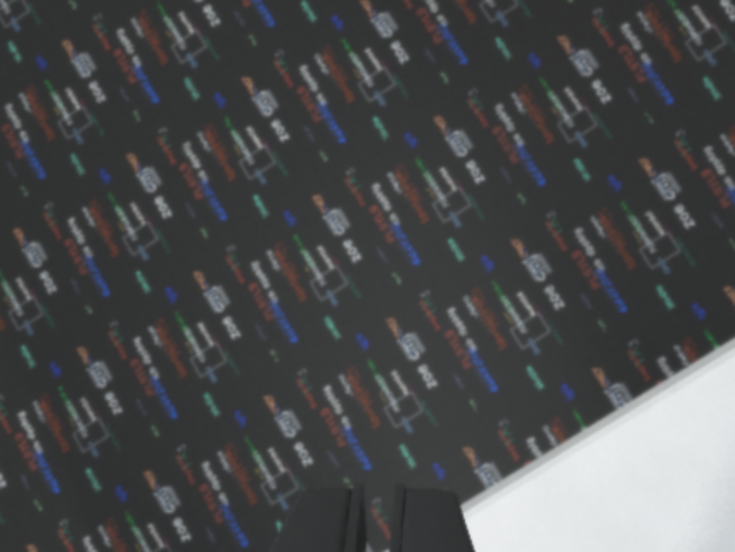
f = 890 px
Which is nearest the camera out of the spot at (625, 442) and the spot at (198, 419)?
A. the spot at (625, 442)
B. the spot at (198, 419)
A
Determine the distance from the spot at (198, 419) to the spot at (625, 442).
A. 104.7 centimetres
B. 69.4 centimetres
A
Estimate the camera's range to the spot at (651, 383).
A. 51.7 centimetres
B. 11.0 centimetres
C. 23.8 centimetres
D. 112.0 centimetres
D
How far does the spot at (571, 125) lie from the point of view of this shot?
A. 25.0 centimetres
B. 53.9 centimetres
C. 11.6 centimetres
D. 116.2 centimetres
D
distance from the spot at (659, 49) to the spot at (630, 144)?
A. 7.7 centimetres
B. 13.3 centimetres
B
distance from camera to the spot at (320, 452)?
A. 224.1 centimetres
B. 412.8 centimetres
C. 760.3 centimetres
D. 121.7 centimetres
D
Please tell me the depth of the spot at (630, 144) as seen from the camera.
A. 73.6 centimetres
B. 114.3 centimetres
B
